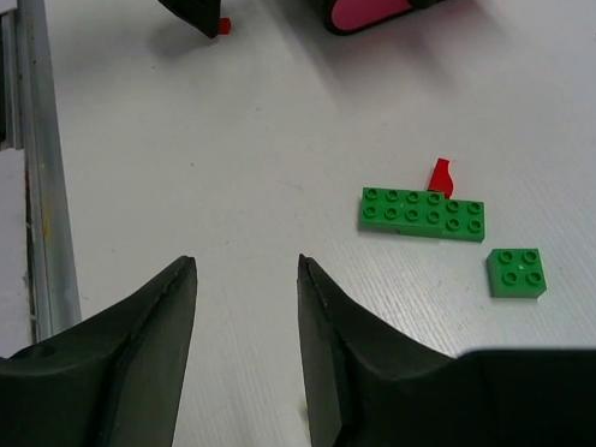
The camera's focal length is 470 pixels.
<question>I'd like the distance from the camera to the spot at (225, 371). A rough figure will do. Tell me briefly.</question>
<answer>About 35 cm from the camera.</answer>
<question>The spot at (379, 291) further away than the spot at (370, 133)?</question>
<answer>Nope.</answer>
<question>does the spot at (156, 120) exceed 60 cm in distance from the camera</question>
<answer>Nope.</answer>
